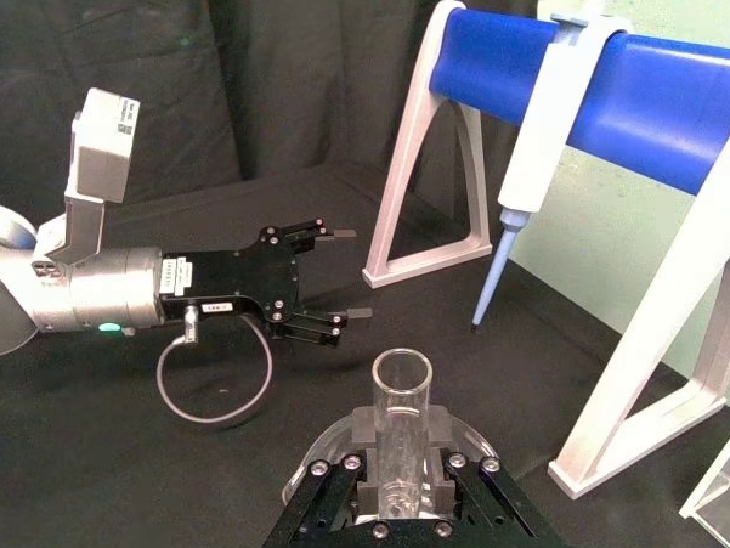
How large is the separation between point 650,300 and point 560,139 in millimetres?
111

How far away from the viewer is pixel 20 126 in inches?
23.65

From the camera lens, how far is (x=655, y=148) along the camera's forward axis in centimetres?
26.5

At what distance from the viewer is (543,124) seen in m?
0.294

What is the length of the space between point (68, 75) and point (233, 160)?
0.236 metres

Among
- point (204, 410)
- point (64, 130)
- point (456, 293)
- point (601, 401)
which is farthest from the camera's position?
point (64, 130)

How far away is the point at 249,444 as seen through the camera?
36.3 cm

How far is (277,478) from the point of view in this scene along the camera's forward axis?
340mm

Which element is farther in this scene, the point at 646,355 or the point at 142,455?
the point at 142,455

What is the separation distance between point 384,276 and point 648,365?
0.297 m

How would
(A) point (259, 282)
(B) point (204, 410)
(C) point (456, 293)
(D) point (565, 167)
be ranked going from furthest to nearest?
(D) point (565, 167) → (C) point (456, 293) → (B) point (204, 410) → (A) point (259, 282)

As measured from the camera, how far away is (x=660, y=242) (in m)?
0.711

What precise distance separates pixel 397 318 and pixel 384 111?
17.55 inches

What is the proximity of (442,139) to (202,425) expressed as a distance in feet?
2.179

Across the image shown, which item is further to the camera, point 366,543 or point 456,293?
point 456,293

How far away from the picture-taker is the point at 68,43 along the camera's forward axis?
57.3cm

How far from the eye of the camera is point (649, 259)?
737mm

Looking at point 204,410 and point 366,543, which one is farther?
point 204,410

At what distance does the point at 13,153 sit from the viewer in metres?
0.615

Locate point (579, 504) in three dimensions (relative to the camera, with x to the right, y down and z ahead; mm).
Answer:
(147, 158, 325)

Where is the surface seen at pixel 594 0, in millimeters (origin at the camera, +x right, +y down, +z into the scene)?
(131, -156, 270)

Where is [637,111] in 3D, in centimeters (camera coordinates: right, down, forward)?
(15.6, -9.3, 27.2)

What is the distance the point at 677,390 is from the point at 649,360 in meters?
0.175
